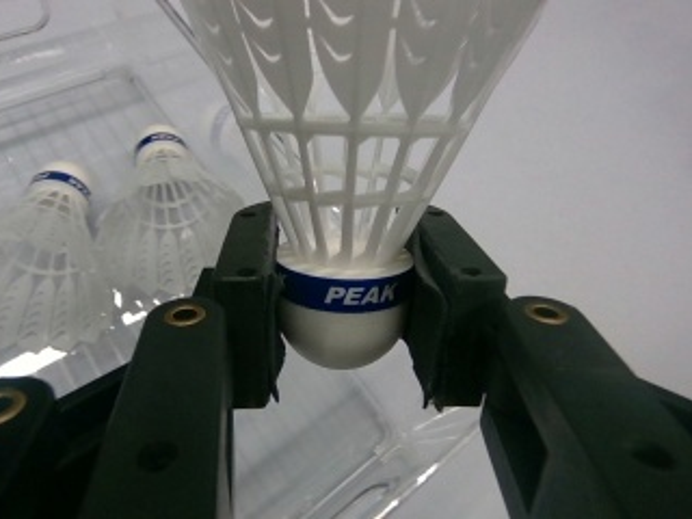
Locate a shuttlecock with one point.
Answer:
(344, 163)

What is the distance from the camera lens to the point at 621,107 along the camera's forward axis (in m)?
0.370

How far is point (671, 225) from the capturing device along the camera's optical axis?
1.046ft

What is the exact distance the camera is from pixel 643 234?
308 millimetres

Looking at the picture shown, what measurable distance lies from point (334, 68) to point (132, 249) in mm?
173

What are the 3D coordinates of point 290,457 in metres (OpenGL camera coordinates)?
(-0.023, -0.081, -0.192)

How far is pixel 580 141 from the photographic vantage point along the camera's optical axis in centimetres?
33.8

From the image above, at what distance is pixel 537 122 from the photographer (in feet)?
1.102

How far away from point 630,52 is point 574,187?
185mm

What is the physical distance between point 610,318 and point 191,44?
0.295 meters

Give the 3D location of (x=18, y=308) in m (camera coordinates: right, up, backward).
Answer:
(-0.140, -0.021, -0.188)

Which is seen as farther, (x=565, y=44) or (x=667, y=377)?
(x=565, y=44)

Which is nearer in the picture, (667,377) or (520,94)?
(667,377)

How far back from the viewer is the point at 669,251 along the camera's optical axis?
0.307 metres

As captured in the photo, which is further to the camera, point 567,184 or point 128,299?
point 567,184

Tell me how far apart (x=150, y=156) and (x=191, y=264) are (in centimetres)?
5.3

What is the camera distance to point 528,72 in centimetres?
36.2

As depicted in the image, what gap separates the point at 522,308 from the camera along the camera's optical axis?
7.9 cm
